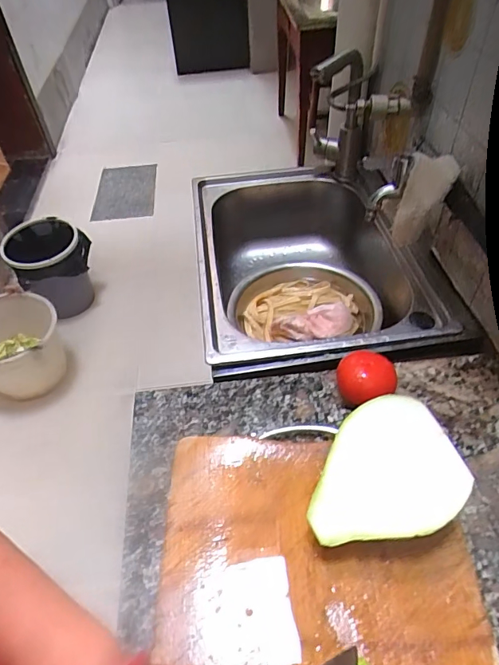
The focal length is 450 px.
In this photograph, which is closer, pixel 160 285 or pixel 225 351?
pixel 225 351

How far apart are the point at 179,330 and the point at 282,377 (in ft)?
5.118

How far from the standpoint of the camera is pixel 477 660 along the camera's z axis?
0.371m

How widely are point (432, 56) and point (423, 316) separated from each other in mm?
375

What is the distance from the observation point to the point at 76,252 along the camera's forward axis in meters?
1.530

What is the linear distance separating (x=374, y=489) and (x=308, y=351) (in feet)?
0.812

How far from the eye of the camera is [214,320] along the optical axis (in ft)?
2.243

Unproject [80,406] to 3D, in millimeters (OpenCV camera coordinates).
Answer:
(-551, 241, 1458)

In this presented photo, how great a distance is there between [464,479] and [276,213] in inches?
29.01

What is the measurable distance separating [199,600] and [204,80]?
2.709m

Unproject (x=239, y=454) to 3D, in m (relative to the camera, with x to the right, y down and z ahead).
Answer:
(-0.011, 0.138, 0.502)

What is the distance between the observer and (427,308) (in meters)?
0.695

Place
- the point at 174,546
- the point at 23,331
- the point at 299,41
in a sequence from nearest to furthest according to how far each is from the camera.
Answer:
1. the point at 174,546
2. the point at 23,331
3. the point at 299,41

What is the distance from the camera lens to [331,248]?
39.20 inches

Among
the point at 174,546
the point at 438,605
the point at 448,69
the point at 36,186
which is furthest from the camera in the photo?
the point at 36,186

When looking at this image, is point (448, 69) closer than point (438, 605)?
No

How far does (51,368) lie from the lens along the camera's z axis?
1.491 meters

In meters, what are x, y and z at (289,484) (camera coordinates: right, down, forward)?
(0.043, 0.162, 0.476)

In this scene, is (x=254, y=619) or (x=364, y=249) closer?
(x=254, y=619)

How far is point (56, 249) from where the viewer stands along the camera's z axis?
1521 mm

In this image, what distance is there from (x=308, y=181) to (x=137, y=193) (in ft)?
3.977

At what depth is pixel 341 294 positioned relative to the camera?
878 mm

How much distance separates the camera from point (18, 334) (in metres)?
1.483
